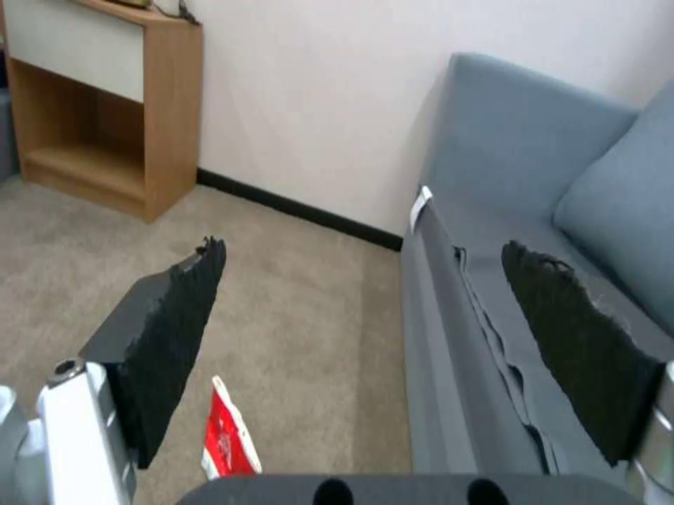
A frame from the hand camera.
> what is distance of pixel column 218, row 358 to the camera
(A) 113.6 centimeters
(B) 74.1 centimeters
B
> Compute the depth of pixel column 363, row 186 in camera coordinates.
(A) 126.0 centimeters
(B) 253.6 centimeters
A
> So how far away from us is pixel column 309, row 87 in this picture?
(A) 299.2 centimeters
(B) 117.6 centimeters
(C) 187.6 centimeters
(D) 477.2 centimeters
B
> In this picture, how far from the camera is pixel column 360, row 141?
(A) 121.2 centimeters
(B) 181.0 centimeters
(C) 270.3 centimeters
A
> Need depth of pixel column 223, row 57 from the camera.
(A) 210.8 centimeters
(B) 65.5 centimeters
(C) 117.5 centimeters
C
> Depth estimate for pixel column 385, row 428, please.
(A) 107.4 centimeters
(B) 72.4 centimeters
B
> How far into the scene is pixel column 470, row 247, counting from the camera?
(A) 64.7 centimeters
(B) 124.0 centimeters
A
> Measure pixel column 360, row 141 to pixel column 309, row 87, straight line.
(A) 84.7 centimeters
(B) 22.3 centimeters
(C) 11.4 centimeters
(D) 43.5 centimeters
B
